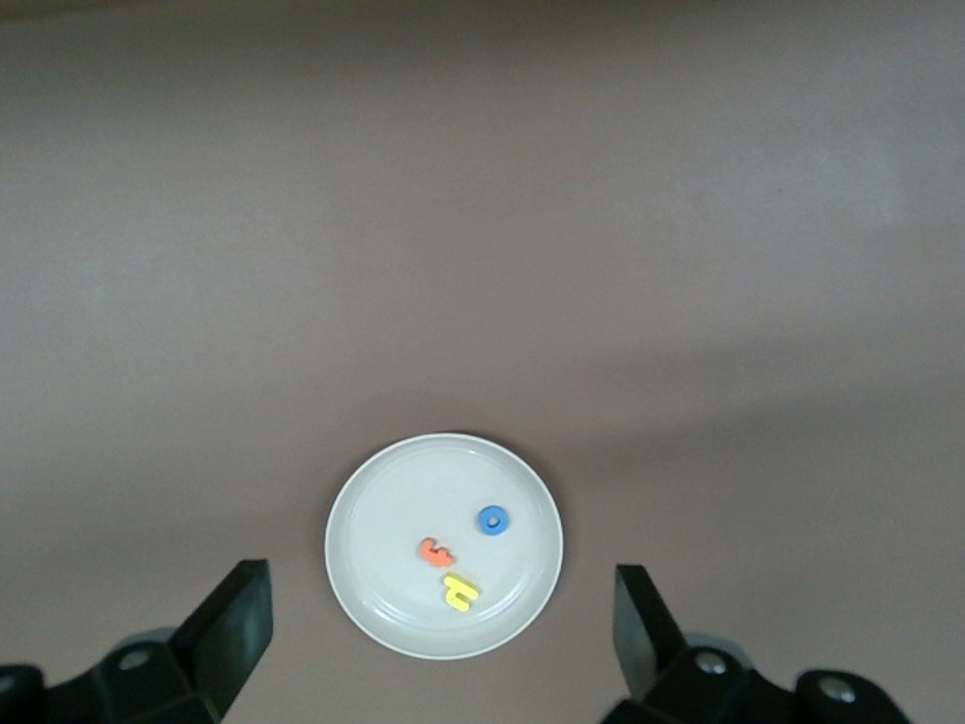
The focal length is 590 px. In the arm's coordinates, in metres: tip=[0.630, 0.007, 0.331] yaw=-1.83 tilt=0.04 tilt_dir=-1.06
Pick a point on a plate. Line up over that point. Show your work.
Plate: pixel (444, 534)
Going straight down, the gripper lands at: (457, 401)
Error right in the picture ≈ -0.014 m
Error up in the picture ≈ -0.116 m
Picture right, in the arm's axes = (cos(yaw), sin(yaw)) = (cos(-1.83), sin(-1.83)) = (-0.256, -0.967)
Picture up, in the arm's axes = (-sin(yaw), cos(yaw)) = (0.967, -0.256)
Move = error right · picture right + error up · picture up = -0.014 · (-0.256, -0.967) + (-0.116) · (0.967, -0.256) = (-0.109, 0.043) m
New position = tip + move = (0.630, 0.007) + (-0.109, 0.043) = (0.521, 0.050) m
Distance to move = √((-0.109)² + 0.043²) = 0.117 m
Already lined up (within 0.02 m)? 0.117 ≥ 0.02, so no
